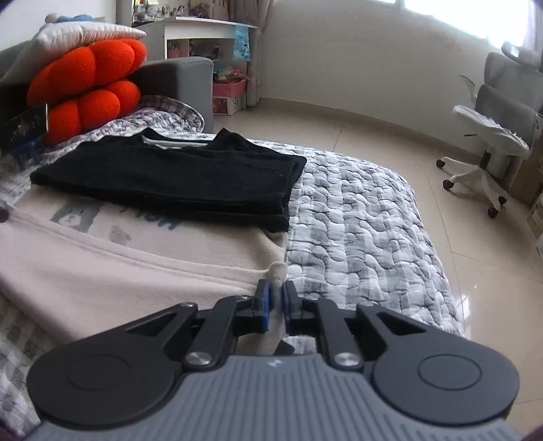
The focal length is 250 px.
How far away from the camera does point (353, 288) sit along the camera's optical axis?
0.603 feet

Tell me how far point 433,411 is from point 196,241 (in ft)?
0.65

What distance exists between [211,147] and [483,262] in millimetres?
1079

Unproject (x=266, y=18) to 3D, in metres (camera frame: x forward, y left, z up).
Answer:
(1.517, 0.054, 1.645)

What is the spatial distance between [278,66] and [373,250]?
203.1 cm

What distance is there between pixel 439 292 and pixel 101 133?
645 millimetres

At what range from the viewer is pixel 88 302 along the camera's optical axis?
13.4cm

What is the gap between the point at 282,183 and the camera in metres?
0.24

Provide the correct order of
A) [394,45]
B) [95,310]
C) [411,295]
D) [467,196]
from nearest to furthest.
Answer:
[95,310], [411,295], [467,196], [394,45]

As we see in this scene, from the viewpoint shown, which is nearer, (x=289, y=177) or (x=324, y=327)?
(x=324, y=327)

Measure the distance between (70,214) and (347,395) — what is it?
311 millimetres

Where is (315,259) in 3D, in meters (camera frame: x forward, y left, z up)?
(0.204, -0.034, -0.028)

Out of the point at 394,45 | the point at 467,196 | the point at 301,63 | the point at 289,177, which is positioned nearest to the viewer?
the point at 289,177

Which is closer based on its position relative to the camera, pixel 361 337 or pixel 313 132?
pixel 361 337

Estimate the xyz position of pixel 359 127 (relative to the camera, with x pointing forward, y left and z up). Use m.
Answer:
(1.799, -0.681, 0.767)

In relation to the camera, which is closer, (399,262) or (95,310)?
(95,310)

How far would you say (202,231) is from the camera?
0.700 ft

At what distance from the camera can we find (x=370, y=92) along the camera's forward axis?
5.455 feet

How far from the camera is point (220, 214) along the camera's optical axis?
21.9 cm

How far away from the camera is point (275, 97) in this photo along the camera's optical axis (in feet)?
6.38

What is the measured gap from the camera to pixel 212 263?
0.19 m

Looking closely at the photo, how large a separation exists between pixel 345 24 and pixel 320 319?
208.7cm

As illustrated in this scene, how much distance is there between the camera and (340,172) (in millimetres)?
321
